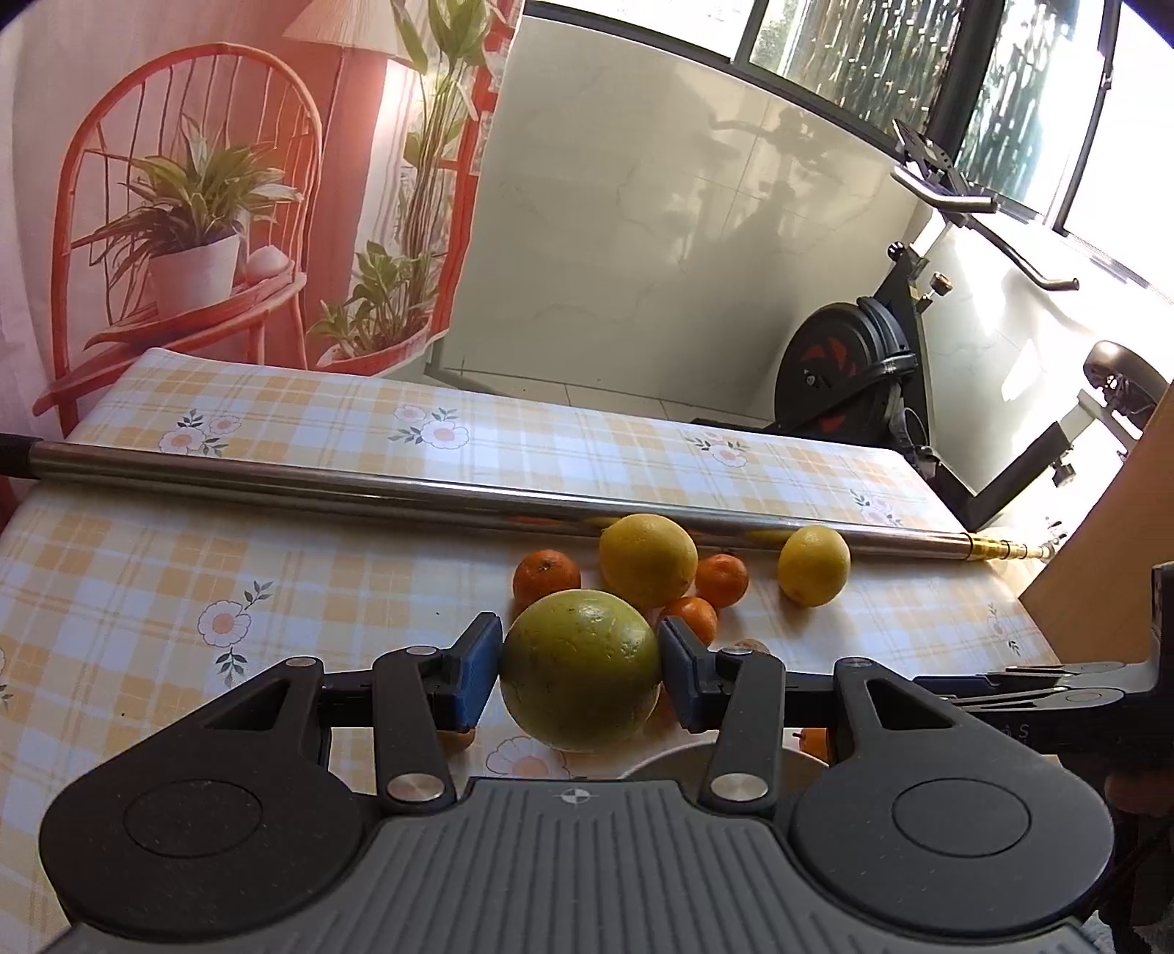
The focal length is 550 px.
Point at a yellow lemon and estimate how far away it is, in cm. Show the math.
Location: (646, 555)
Edge pixels: (626, 516), (669, 602)
Size in the image = sqrt((669 - 626)^2 + (602 - 516)^2) = 96 px
Real size: about 5.7 cm
Distance from the camera = focal length * real size / size in the image = 550 * 5.7 / 96 = 32.7 cm
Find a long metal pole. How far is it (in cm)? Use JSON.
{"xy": [205, 478], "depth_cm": 29.2}
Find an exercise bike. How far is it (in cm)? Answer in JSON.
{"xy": [850, 382], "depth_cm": 118.8}
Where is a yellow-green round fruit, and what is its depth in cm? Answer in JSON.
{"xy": [580, 657], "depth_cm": 12.9}
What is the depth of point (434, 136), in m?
0.809
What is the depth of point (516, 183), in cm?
115.8
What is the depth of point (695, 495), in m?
0.454
